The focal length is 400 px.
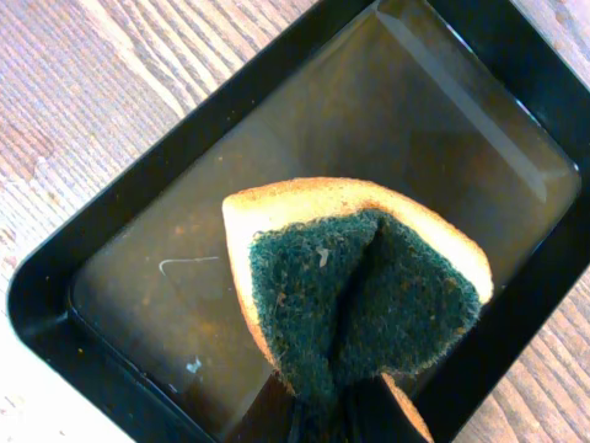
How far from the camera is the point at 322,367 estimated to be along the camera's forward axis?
7.3cm

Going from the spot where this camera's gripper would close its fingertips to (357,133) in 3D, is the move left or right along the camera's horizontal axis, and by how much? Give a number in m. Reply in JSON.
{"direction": "right", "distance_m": 0.029}

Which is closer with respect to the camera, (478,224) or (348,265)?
(348,265)

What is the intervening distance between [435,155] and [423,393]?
133mm

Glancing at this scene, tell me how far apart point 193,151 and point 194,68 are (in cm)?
5.1

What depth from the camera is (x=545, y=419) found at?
227mm

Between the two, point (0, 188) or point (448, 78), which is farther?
point (448, 78)

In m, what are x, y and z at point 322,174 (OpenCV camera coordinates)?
(0.016, -0.026, 0.219)

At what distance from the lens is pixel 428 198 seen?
0.737ft

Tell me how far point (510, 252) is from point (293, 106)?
0.153 metres

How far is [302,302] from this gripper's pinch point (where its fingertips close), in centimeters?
3.2

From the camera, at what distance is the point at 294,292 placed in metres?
0.070

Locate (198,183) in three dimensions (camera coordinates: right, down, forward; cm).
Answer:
(-4.9, -1.9, 21.0)

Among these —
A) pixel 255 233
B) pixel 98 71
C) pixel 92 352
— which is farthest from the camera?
pixel 98 71

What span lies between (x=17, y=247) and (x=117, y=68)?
0.102m

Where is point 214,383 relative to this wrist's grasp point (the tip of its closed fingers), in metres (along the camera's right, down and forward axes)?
(-0.047, 0.048, 0.110)

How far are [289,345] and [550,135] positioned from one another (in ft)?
0.790

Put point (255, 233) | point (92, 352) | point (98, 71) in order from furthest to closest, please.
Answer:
point (98, 71), point (92, 352), point (255, 233)

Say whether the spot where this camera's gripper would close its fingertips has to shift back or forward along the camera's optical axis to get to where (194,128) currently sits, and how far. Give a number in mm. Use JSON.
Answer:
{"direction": "forward", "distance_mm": 91}

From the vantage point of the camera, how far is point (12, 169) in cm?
20.5

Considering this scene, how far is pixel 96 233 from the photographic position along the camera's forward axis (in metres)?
0.188

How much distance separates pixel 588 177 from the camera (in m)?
0.229

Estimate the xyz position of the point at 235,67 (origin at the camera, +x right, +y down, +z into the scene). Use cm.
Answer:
(-3.2, -8.4, 22.1)

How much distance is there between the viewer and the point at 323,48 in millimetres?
223

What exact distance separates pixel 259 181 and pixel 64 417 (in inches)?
5.87

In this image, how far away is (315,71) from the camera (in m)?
0.222
